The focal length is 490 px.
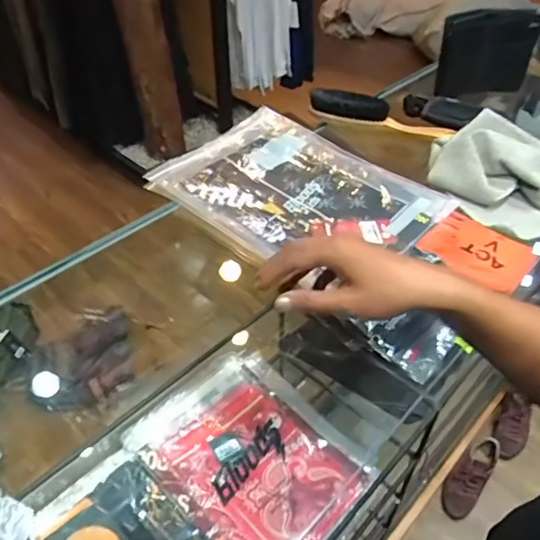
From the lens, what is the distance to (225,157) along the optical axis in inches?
28.03

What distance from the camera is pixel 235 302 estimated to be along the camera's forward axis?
1.105m

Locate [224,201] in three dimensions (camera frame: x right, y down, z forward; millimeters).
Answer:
(-58, -87, 630)

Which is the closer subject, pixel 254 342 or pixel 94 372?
pixel 254 342

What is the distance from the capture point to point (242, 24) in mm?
2639

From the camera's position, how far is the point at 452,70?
0.818m

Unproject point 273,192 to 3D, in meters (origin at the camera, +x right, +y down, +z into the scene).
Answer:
(0.005, -0.103, 0.655)

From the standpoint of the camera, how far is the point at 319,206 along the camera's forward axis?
2.082 ft

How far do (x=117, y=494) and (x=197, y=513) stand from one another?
133mm

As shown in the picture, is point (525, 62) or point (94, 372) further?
point (94, 372)

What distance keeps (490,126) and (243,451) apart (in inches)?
24.13

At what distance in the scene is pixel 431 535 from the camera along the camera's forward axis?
1.433 metres

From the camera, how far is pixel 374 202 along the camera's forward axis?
2.078 feet

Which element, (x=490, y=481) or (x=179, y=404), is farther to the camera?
(x=490, y=481)

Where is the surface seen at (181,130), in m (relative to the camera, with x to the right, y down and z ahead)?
(-0.504, -0.793, 2.832)

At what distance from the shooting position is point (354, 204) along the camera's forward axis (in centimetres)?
63.4

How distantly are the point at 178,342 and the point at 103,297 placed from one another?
0.380m

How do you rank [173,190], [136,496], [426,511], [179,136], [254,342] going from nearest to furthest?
[173,190], [136,496], [254,342], [426,511], [179,136]

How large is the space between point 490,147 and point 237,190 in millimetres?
336

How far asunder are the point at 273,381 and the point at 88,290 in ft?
4.391

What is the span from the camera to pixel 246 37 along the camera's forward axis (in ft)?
8.738

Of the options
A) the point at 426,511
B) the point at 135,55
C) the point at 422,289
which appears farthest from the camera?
the point at 135,55

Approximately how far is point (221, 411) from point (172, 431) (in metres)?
0.087
